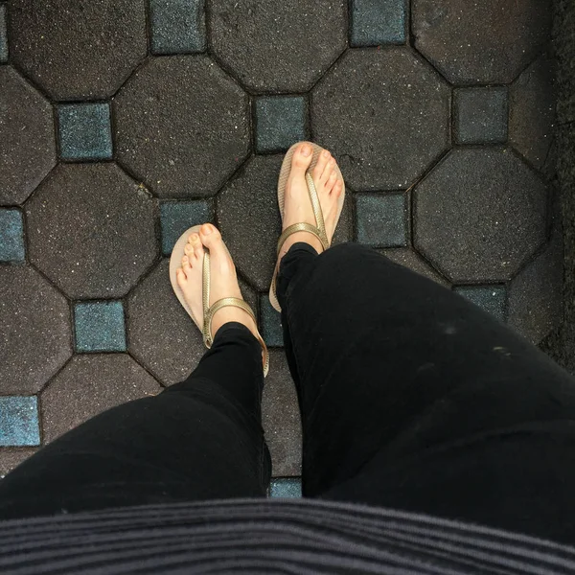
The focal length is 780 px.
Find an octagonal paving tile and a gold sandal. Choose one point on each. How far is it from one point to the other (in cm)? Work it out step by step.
Octagonal paving tile: at (382, 116), depth ≈ 112.0 cm
Gold sandal: at (315, 207), depth ≈ 112.8 cm
Offset across the image ≈ 16.1 cm
Depth offset = 112.8 - 112.0 = 0.8 cm
Straight-line distance = √(offset across the image² + depth offset²) = √(16.1² + 0.8²) = 16.1 cm
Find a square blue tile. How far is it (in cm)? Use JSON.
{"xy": [84, 131], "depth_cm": 112.7}
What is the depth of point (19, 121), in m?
1.132
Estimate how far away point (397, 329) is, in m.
0.845
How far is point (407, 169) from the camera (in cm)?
112.5
